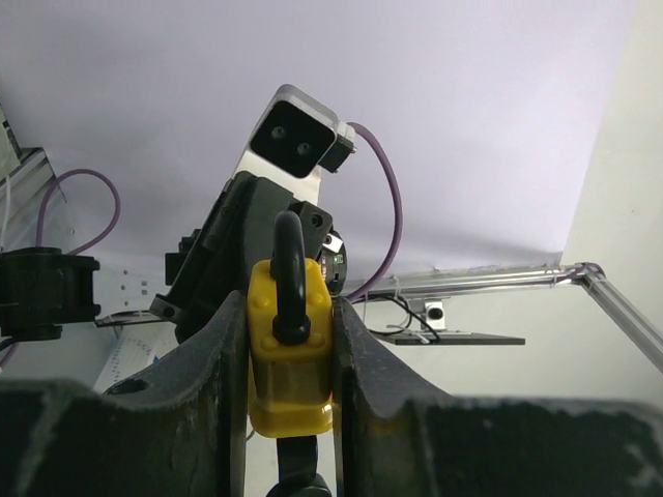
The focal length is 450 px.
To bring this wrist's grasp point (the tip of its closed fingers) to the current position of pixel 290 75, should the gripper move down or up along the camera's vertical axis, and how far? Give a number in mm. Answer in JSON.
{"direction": "up", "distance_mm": 261}

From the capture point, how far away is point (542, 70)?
0.667 metres

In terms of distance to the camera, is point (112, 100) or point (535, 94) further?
point (535, 94)

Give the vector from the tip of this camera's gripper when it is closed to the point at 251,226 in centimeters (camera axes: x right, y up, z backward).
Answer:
(-3.0, 3.0, -8.2)

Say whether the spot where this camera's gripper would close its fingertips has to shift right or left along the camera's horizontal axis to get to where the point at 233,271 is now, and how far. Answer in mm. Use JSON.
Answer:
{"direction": "left", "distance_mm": 42}

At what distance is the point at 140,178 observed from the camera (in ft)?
2.247

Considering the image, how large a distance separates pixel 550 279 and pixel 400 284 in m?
0.290

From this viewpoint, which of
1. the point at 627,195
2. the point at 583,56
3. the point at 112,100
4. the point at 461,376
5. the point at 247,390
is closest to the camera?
the point at 247,390

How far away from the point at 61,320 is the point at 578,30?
0.748 meters

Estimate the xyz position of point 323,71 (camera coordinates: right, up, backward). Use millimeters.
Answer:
(-11, 248, -628)

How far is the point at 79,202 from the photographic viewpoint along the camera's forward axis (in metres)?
0.695

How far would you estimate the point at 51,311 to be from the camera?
0.401 m

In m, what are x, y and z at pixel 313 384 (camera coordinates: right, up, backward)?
(-0.005, -0.040, -0.129)

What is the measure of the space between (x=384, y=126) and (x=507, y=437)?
0.686 m

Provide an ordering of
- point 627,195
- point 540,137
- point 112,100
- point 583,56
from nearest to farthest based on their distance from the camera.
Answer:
point 112,100 → point 583,56 → point 540,137 → point 627,195

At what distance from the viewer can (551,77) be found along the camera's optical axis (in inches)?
26.56

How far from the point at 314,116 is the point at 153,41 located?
0.440 m

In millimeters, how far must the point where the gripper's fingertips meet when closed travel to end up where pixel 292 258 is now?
30

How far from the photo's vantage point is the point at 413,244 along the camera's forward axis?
0.817m

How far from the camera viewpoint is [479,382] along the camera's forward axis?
130.0cm

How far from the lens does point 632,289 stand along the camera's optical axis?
1.171 m

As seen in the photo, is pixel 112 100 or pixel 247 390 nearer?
pixel 247 390

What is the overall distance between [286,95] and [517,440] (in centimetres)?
24.3

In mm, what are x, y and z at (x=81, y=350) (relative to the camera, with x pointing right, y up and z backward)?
(-407, -166, -707)

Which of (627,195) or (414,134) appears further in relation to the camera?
(627,195)

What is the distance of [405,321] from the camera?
837 mm

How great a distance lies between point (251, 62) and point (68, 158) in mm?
311
